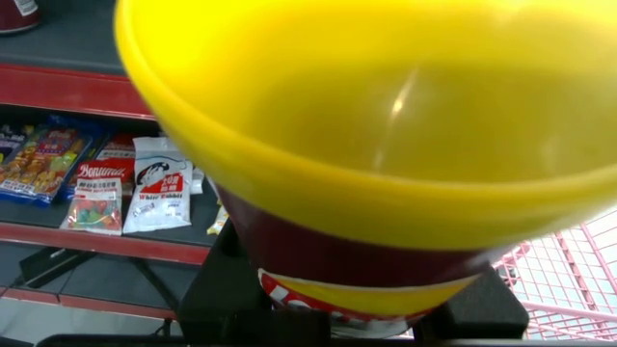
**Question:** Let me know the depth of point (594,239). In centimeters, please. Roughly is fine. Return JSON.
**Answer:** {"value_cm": 58}

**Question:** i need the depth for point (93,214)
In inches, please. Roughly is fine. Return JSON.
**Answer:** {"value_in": 26}

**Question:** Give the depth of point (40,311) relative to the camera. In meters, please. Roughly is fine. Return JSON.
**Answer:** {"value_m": 1.02}

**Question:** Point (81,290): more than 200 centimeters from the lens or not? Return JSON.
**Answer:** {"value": false}

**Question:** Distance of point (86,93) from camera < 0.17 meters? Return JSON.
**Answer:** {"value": false}

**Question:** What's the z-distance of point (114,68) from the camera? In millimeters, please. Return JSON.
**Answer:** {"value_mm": 302}

